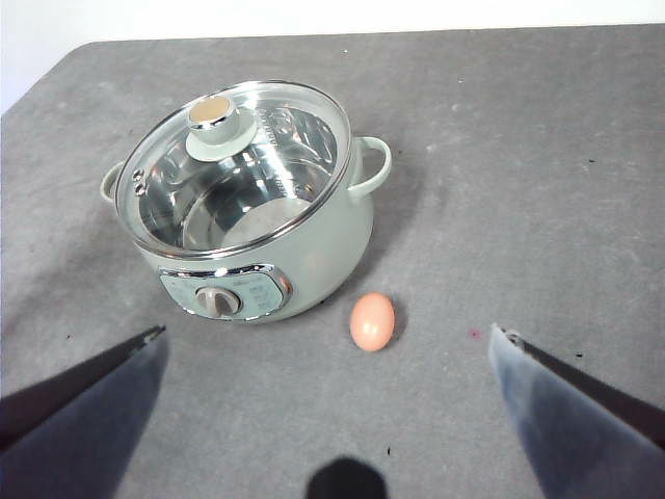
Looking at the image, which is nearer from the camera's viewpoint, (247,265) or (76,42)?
(247,265)

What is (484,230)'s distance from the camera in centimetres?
50.9

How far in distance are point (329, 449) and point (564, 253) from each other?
296mm

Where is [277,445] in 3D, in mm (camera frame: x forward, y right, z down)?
(419, -56, 176)

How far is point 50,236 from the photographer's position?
649 mm

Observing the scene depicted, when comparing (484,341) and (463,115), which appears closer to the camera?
(484,341)

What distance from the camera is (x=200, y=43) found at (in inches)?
35.32

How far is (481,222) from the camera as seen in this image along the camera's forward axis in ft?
1.691

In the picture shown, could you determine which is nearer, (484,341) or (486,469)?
(486,469)

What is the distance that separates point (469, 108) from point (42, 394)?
62.6cm

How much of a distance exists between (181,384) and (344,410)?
0.563 ft

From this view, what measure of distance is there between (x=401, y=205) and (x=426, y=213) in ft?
0.107

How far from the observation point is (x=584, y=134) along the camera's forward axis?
56.0 centimetres

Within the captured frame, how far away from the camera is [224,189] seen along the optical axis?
0.558 m

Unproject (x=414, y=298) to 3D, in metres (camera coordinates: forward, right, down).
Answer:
(0.478, 0.075, 0.052)

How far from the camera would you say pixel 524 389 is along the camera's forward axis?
11.5cm

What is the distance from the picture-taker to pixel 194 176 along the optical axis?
52.9cm

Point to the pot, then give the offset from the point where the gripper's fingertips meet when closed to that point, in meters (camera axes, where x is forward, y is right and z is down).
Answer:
(259, 250), offset (0.257, -0.068, -0.024)
